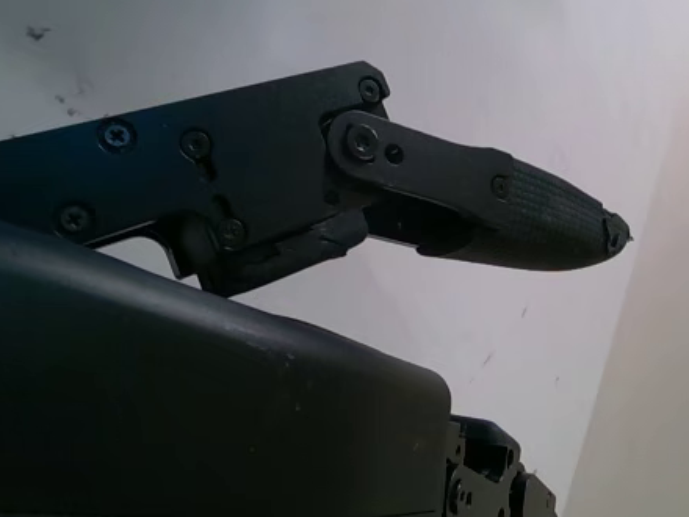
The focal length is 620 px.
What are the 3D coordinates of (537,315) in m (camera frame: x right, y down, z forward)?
(0.130, 0.039, 0.406)

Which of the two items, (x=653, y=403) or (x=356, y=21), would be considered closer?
(x=356, y=21)

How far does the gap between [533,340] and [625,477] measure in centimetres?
20.2

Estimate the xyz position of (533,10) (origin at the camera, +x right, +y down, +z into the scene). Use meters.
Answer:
(0.111, -0.146, 0.344)

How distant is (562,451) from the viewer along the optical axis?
464 millimetres

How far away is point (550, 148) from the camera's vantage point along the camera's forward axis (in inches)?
14.92

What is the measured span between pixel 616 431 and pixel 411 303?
0.32 meters

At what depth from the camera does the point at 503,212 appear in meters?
0.10

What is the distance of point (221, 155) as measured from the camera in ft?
0.26

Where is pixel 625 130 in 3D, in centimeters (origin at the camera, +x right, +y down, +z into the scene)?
(22.2, -10.1, 46.2)

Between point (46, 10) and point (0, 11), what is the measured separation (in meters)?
0.01

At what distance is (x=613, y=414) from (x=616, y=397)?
0.049 ft

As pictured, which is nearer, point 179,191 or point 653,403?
point 179,191

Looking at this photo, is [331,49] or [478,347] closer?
[331,49]

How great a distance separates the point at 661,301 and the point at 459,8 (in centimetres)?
36.8

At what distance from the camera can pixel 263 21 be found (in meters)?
0.21

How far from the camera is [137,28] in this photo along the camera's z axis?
7.29 inches

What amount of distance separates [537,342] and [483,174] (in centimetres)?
34.2

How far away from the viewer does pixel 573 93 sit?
392 mm

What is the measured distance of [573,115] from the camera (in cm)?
39.6

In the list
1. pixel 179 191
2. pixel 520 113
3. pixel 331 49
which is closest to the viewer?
pixel 179 191

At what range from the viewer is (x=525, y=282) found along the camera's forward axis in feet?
1.27

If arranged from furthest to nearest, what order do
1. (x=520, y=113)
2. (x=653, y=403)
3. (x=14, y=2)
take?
(x=653, y=403)
(x=520, y=113)
(x=14, y=2)
